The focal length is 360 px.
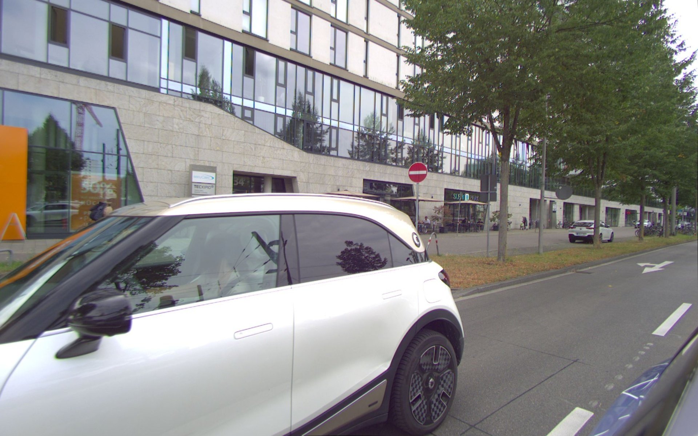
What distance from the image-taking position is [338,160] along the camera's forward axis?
77.6 feet

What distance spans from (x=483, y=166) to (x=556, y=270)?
2763 cm

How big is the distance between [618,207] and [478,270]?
76.4 metres

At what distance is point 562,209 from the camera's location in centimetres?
4923

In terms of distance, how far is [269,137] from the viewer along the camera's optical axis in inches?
802

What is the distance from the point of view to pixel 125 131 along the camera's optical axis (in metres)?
15.9

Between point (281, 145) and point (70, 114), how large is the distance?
31.8 feet

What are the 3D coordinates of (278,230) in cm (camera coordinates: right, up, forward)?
(-37, -9, 204)

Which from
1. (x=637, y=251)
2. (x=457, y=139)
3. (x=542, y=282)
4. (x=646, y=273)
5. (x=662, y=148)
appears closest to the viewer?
(x=542, y=282)

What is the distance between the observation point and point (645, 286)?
27.3 ft

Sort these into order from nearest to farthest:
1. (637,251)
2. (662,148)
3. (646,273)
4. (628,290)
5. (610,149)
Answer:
(628,290) → (646,273) → (610,149) → (637,251) → (662,148)

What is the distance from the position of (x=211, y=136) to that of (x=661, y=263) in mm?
19549

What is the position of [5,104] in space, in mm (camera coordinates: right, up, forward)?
(-12576, 3909, 13385)

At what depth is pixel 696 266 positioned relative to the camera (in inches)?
474

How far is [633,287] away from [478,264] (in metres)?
3.65

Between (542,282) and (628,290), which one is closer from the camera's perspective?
(628,290)

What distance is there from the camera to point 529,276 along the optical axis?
9062 millimetres

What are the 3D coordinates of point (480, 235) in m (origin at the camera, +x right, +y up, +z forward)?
(10.17, -1.57, 27.03)

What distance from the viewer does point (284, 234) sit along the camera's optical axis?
2066mm

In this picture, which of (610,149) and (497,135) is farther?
(610,149)

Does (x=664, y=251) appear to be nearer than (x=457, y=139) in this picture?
Yes

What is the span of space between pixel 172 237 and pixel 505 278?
331 inches

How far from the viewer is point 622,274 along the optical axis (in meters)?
10.3
